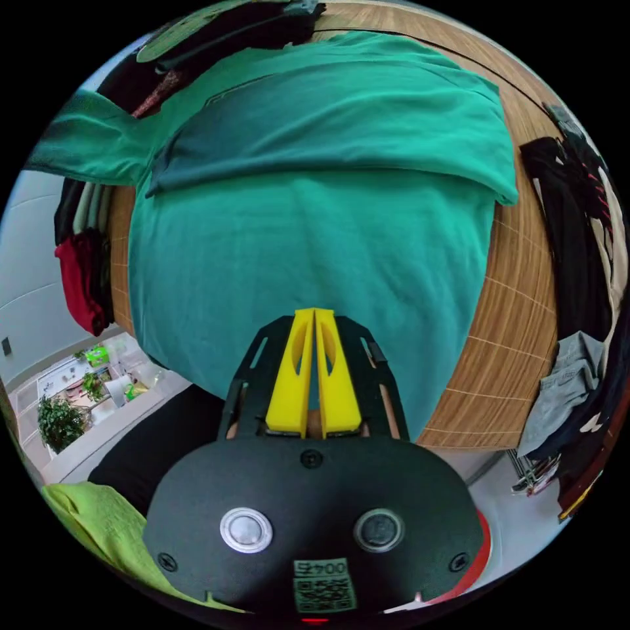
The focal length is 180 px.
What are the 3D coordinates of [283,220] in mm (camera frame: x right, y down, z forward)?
(-33, -101, 167)

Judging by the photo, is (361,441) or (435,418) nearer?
(361,441)

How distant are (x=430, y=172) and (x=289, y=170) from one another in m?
0.137

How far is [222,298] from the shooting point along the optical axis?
208 millimetres

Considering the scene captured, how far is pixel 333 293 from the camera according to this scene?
17.4 cm

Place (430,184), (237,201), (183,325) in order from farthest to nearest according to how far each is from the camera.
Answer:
(183,325)
(237,201)
(430,184)

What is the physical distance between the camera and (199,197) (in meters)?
0.180

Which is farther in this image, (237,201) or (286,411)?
(237,201)

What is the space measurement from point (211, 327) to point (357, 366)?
216mm

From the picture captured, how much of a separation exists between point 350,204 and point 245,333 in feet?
0.598

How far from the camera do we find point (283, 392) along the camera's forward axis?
2.74 inches

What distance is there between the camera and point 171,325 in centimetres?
24.7

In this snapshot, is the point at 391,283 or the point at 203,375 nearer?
the point at 391,283

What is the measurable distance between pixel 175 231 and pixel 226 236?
10.7 cm

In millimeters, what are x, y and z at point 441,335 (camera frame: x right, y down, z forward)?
(119, 15, 151)

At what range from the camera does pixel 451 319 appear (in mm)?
145

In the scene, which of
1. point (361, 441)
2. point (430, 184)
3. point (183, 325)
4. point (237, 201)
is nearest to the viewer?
point (361, 441)

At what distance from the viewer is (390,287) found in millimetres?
157

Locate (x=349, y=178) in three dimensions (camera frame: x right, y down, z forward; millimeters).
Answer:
(31, -134, 141)

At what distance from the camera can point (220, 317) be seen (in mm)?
216

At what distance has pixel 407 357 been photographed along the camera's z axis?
0.553 ft

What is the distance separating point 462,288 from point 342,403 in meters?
0.154
